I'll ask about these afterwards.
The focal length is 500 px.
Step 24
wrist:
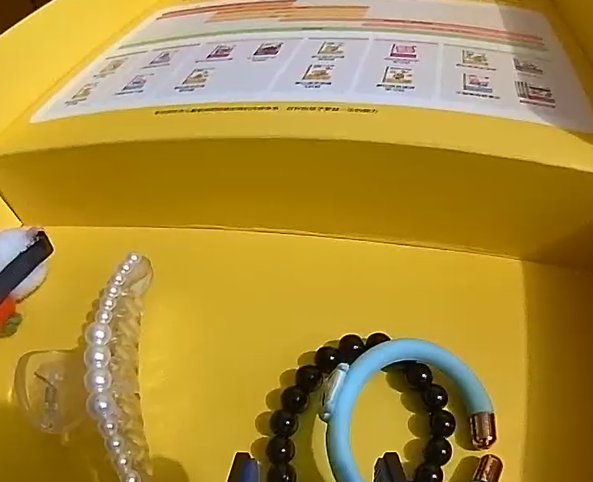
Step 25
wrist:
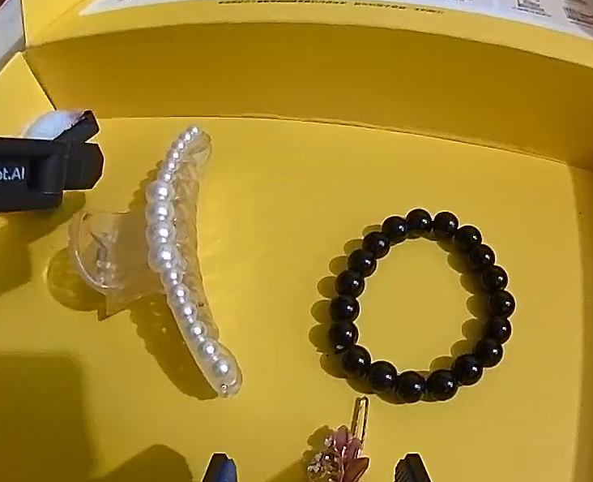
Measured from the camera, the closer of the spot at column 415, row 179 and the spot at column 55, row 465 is the spot at column 55, row 465.
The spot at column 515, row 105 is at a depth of 191mm.
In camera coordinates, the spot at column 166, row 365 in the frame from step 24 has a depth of 192mm.
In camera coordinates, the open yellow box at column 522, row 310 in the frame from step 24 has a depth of 184mm.
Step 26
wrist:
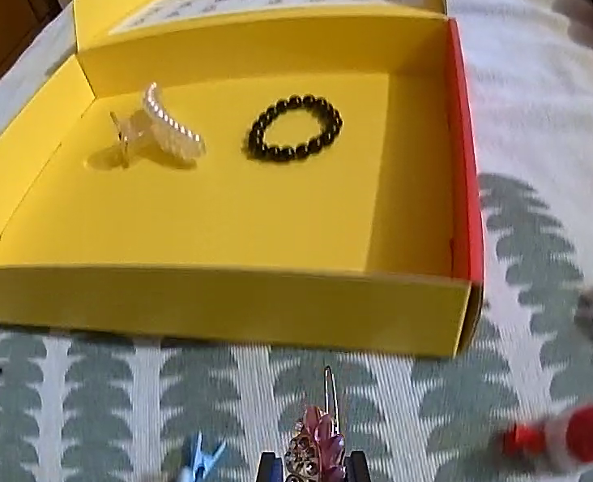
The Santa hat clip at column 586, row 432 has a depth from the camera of 166mm.
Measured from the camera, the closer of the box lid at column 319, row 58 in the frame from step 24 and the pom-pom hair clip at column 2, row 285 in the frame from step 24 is the pom-pom hair clip.
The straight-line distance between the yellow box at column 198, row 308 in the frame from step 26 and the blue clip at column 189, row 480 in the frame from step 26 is 79mm.
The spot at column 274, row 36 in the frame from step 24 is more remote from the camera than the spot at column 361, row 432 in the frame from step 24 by 112mm.
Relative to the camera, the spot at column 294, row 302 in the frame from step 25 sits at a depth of 174mm.
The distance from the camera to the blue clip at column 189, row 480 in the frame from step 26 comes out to 203mm.
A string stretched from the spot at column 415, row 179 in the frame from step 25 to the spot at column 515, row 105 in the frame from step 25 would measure 55mm.
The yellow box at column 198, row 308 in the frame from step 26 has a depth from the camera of 225mm.
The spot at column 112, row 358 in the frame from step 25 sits 171mm from the camera.
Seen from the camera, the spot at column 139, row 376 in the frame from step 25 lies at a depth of 166mm.
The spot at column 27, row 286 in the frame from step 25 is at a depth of 200mm.
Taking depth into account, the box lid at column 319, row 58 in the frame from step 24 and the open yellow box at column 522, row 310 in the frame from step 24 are 151mm apart.
